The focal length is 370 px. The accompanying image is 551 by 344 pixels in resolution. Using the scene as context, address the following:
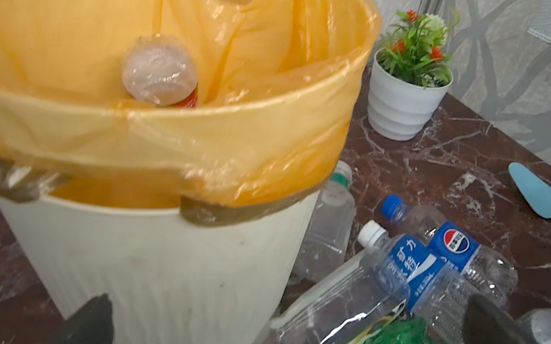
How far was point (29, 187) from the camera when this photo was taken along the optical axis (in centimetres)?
16.8

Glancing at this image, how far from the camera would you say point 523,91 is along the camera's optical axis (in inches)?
27.13

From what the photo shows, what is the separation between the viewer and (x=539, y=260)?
19.52 inches

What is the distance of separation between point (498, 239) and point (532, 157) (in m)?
0.23

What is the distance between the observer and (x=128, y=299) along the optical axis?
0.23 metres

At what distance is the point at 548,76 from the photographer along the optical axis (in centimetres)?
64.1

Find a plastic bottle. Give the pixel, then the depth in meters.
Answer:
[159, 71], 0.299 meters

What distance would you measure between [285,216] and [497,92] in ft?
2.31

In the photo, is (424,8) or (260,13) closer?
(260,13)

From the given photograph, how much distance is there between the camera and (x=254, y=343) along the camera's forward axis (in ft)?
1.15

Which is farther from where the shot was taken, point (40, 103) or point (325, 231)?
point (325, 231)

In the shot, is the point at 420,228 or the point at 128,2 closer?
the point at 128,2

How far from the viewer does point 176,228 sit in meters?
0.18

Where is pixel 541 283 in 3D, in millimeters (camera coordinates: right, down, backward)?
(332, 126, -472)

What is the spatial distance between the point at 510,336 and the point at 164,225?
0.468 feet

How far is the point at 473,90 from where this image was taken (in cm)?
77.9

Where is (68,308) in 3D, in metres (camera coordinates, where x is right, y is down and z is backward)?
(-0.138, 0.083, -0.267)

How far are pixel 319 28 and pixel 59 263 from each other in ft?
0.77

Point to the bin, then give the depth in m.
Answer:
[173, 282], 0.220 m
